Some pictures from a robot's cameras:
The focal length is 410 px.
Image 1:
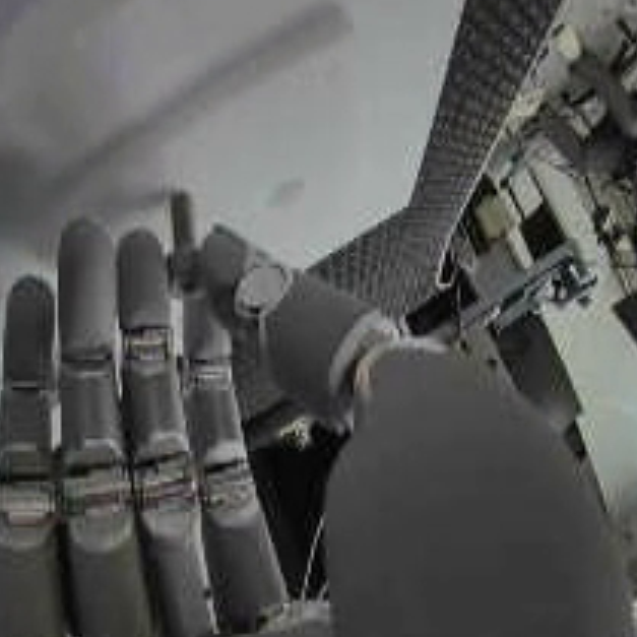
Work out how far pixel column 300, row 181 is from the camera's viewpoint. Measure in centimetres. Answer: 18.2 cm
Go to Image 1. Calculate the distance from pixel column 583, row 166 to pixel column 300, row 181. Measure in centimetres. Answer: 234.5 cm
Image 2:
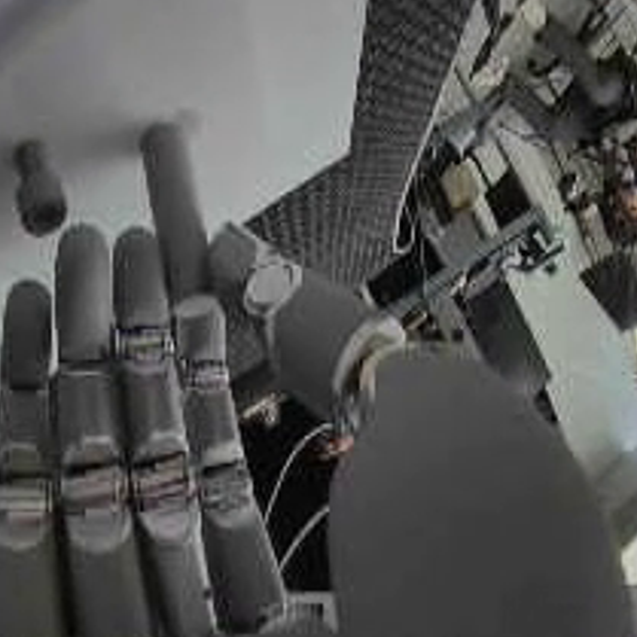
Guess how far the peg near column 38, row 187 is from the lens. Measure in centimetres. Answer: 9.2 cm
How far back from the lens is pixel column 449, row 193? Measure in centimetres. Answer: 134.3 cm
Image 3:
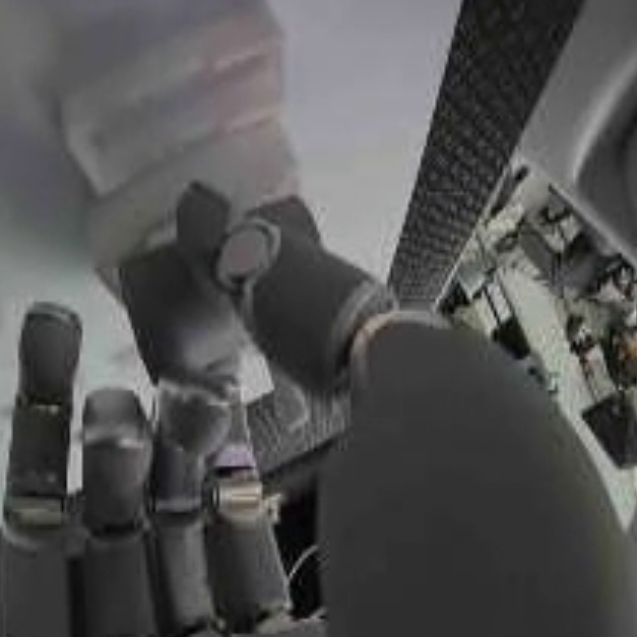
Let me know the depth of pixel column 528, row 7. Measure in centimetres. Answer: 13.6 cm
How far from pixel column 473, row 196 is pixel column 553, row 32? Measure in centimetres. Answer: 10.4 cm
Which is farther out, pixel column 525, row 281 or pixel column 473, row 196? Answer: Pixel column 525, row 281
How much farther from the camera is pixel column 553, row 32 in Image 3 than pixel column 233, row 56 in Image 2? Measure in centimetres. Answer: 2.0 cm
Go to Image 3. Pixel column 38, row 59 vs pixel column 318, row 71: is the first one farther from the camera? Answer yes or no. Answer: No
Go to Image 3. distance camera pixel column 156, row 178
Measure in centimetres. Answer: 11.8 cm
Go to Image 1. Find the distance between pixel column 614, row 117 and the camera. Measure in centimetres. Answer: 185.6 cm
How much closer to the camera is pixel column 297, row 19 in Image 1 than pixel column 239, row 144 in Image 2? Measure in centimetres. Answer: 6.7 cm
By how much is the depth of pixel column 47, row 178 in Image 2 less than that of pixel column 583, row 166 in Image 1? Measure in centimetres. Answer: 183.3 cm
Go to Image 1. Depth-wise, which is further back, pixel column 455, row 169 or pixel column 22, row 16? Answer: Pixel column 455, row 169
